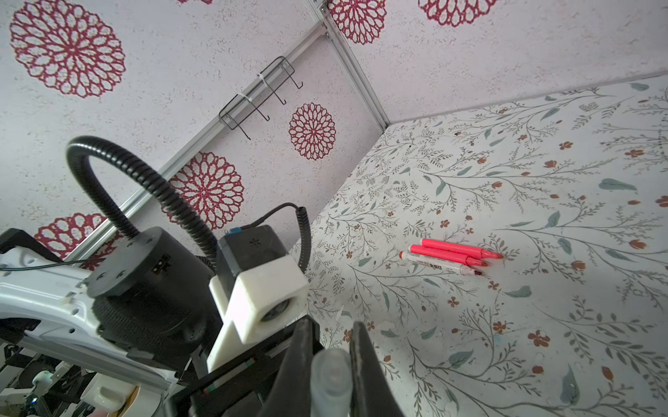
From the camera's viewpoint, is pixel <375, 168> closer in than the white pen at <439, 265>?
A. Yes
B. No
B

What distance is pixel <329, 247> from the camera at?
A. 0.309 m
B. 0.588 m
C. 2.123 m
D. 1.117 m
B

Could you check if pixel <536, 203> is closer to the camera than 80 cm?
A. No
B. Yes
B

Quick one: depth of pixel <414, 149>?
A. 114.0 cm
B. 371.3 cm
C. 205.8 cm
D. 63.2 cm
D

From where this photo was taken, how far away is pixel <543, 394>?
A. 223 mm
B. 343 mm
A

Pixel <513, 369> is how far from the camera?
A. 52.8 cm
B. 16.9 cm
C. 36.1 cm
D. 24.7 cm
D

